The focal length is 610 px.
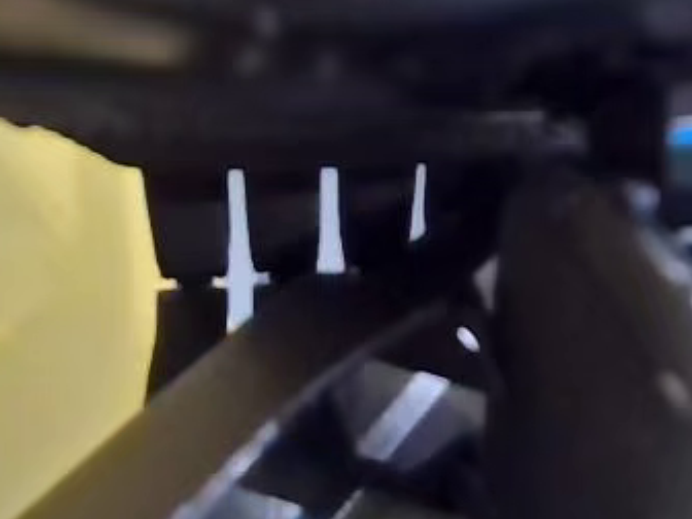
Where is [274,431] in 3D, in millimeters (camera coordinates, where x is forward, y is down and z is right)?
(61, 17, -7)

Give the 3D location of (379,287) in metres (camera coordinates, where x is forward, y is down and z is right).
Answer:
(0.078, 0.004, 0.004)

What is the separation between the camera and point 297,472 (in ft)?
0.208

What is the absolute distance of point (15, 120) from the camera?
6.6 centimetres

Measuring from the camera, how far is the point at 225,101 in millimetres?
61

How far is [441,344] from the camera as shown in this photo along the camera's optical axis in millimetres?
71

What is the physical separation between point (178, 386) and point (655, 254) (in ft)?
0.158

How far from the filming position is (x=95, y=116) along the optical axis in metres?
0.064

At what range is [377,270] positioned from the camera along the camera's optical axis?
8.3cm

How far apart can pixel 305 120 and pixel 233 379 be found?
2.9cm

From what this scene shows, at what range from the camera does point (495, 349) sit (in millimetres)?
64

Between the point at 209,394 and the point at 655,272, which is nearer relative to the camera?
the point at 655,272

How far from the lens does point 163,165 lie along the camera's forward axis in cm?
8.3

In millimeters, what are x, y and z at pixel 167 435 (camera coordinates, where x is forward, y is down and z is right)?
(61, 18, -18)

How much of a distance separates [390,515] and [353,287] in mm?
27

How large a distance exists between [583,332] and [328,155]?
0.115ft

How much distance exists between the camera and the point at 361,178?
0.304ft

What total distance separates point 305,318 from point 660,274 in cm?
4.0

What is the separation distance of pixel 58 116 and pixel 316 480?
47 mm
